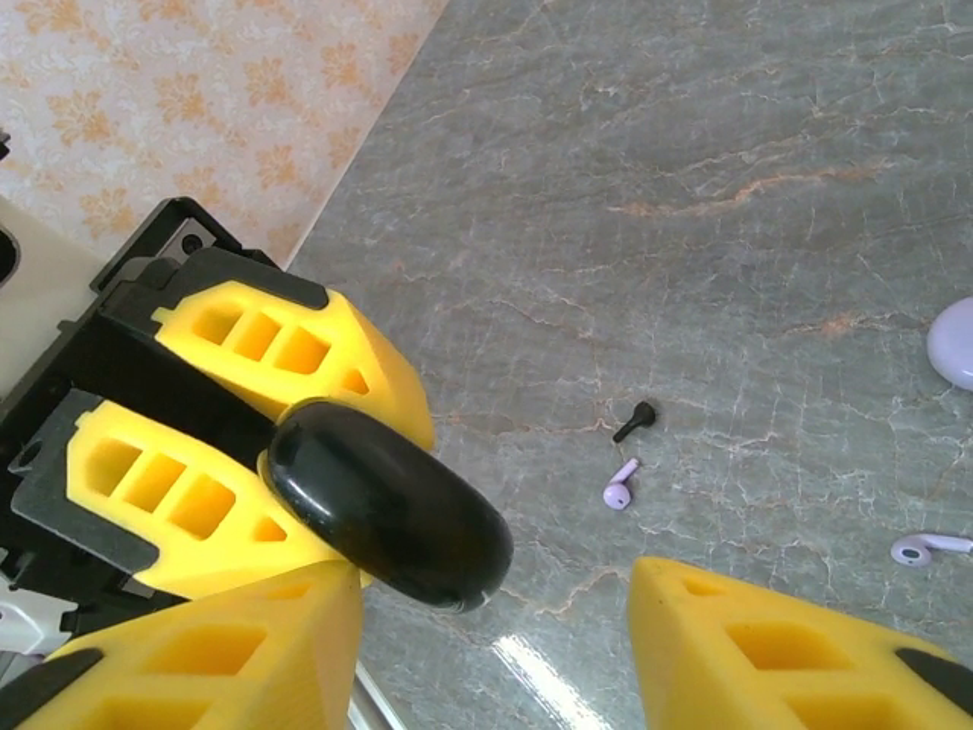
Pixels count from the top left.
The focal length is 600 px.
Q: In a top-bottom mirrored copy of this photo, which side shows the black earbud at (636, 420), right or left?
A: Right.
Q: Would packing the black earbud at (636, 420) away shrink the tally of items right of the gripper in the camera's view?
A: Yes.
